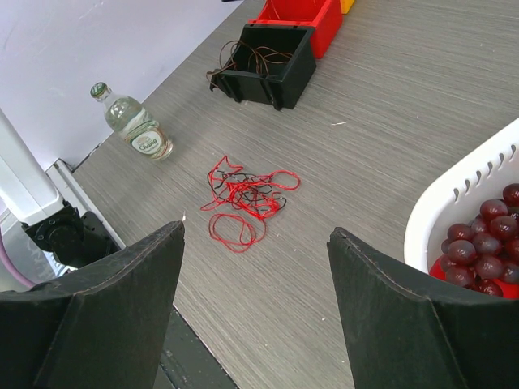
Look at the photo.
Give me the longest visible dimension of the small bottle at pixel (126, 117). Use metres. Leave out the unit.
0.165
